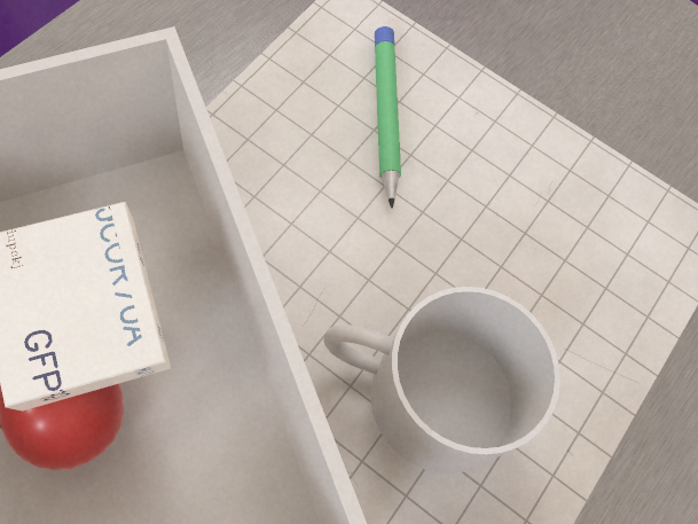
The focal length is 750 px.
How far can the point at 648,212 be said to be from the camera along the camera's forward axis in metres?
0.540

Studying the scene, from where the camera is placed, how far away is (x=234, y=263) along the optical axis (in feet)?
1.410

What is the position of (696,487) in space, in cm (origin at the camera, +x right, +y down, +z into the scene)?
(21.2, 13.8, 46.8)

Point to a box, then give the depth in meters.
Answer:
[69,306], 0.354 meters

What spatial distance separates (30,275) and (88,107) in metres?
0.123

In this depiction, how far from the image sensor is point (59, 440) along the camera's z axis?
37.4 centimetres

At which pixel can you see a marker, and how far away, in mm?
(387, 111), 530 mm

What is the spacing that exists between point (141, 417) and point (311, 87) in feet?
0.865

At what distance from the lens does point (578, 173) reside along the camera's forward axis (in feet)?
1.791

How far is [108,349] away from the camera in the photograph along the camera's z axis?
352mm

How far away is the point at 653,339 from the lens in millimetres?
502

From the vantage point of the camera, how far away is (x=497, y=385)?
473mm

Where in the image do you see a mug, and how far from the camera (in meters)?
(457, 377), 0.471 meters

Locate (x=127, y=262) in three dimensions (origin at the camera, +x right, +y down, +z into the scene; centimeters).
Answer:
(-10.9, 0.0, 36.4)

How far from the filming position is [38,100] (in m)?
0.408

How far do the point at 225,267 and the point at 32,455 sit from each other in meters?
0.163
